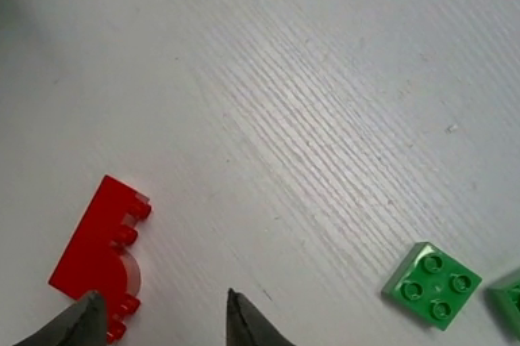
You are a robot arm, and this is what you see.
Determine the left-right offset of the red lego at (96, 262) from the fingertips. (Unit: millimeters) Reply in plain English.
The lateral offset of the red lego at (96, 262) from the gripper fingertips is 41 millimeters to the left.

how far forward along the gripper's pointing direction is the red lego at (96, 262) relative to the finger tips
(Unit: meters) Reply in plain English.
In the gripper's forward direction, the gap from the tips to the red lego at (96, 262) measures 0.081 meters.

